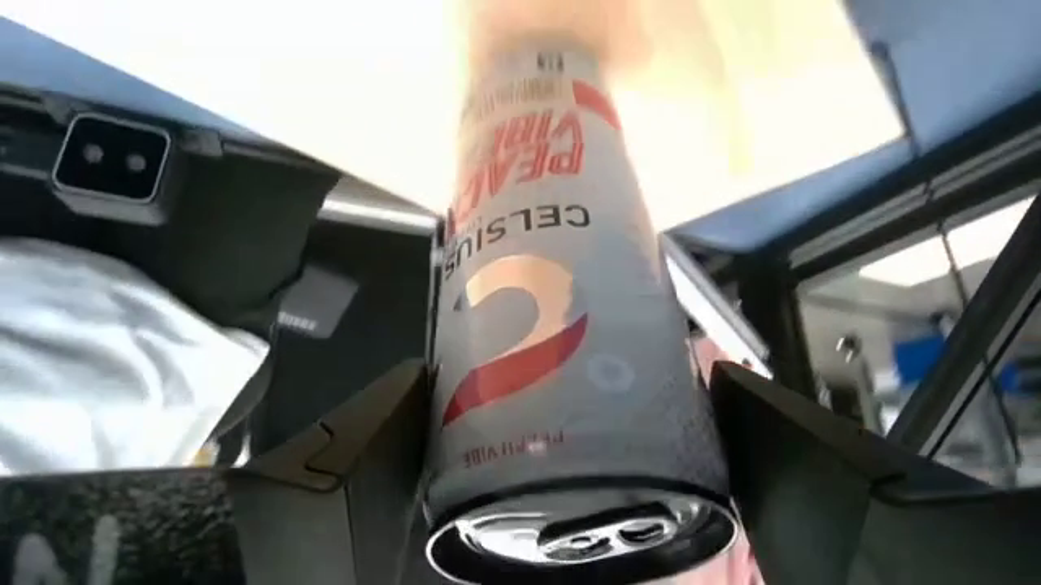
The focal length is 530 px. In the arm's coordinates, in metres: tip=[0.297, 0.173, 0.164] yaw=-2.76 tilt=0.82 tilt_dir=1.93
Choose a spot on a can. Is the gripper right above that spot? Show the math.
Can: pixel (576, 468)
Going straight down, the gripper lands at: (576, 121)
Gap right in the picture: about -0.004 m
Gap up in the picture: about 0.028 m, after correcting for the viewing angle (in raw pixels, the point is below the landing spot)
Picture right, in the arm's axes = (cos(yaw), sin(yaw)) = (cos(-2.76), sin(-2.76)) = (-0.928, -0.372)
Picture up, in the arm's axes = (-sin(yaw), cos(yaw)) = (0.372, -0.928)
Move = gap right * picture right + gap up * picture up = -0.004 * (-0.928, -0.372) + 0.028 * (0.372, -0.928) = (0.014, -0.024) m
Goal = tip + move = (0.297, 0.173) + (0.014, -0.024) = (0.311, 0.149) m
Distance to move = sqrt(0.014^2 + (-0.024)^2) = 0.028 m
Lined up (within 0.02 m)? 0.028 >= 0.02, so no
